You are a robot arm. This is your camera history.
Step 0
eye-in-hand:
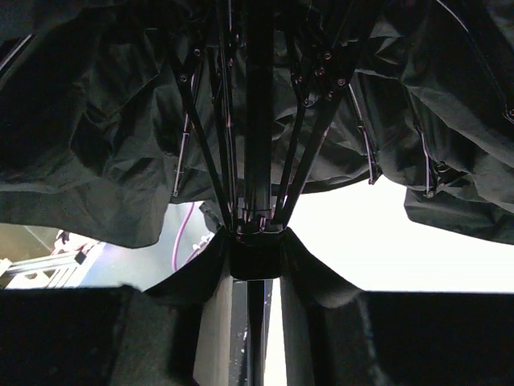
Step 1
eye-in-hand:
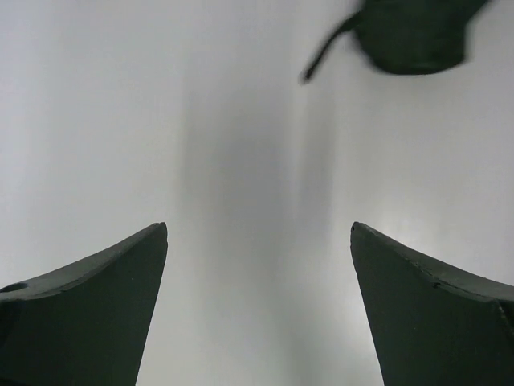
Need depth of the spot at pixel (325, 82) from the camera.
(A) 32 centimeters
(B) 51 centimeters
A
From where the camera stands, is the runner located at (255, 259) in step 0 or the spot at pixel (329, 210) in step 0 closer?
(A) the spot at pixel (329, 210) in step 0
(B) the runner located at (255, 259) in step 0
B
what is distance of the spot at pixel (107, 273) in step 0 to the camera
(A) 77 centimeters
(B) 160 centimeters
A
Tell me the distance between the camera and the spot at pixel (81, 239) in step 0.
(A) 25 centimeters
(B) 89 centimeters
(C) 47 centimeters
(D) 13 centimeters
B
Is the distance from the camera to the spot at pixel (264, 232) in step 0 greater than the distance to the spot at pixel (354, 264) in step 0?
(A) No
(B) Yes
A
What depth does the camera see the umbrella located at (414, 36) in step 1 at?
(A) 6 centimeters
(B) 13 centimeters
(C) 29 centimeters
C
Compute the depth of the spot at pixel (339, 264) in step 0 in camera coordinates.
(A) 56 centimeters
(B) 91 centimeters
A
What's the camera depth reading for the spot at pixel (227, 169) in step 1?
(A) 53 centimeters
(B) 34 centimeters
B
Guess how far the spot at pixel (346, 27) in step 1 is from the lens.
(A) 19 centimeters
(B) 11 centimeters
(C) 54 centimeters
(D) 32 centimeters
D
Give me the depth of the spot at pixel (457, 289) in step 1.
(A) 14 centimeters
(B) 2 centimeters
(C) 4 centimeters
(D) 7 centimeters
D
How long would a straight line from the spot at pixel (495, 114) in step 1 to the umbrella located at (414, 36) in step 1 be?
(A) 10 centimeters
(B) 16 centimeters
A
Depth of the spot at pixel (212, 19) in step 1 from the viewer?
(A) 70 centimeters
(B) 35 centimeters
B
